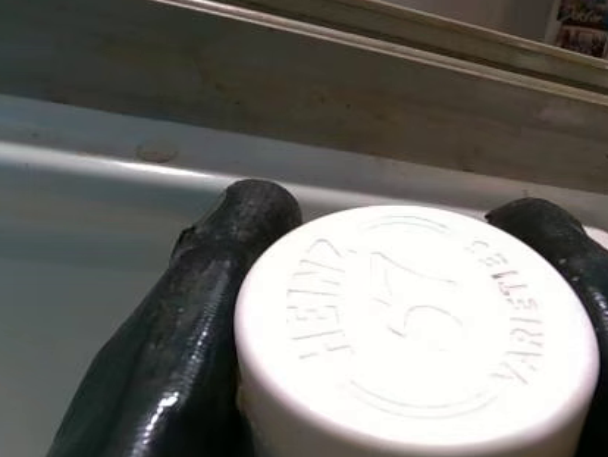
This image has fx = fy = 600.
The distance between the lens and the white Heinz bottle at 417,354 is six centimetres.
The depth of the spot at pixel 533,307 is six centimetres.
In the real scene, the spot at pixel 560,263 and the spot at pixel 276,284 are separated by four centimetres, point to point.
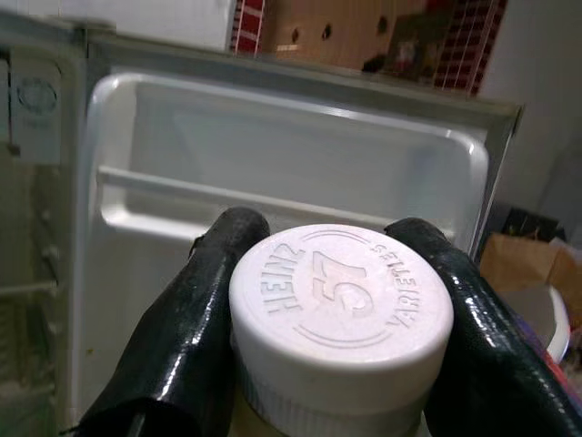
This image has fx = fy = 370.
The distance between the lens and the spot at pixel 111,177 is thirty-two centimetres.
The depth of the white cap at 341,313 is six centimetres.
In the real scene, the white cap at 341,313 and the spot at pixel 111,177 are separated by thirty-one centimetres, point to point.
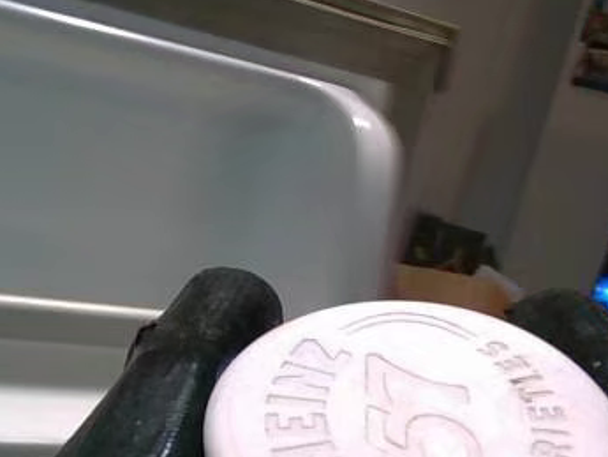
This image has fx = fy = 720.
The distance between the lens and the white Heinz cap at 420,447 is six centimetres.
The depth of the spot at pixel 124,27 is twenty-seven centimetres.
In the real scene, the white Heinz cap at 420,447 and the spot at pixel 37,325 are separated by sixteen centimetres, point to point.
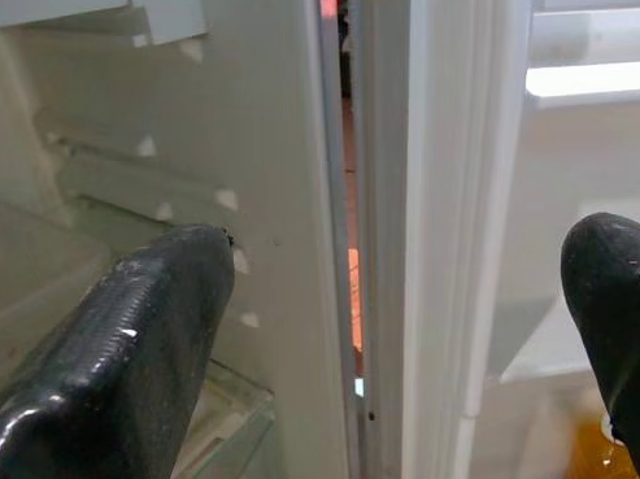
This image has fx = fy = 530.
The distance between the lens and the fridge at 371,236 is thirty-eight centimetres.
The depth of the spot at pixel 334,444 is fifty-three centimetres.
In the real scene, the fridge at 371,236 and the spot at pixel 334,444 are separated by twenty-five centimetres, point to point.
